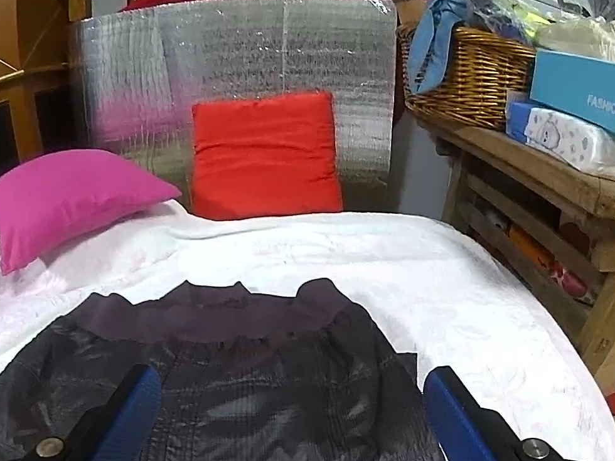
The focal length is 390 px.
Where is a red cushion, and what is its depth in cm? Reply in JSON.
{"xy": [263, 159], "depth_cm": 95.6}
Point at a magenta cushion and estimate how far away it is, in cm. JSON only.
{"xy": [69, 197], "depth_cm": 62.6}
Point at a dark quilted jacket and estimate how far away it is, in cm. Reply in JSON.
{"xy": [213, 404], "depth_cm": 34.4}
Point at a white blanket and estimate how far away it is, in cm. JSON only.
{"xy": [408, 272], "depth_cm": 65.7}
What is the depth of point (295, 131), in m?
0.982
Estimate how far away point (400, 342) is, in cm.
50.2
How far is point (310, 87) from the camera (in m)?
1.018
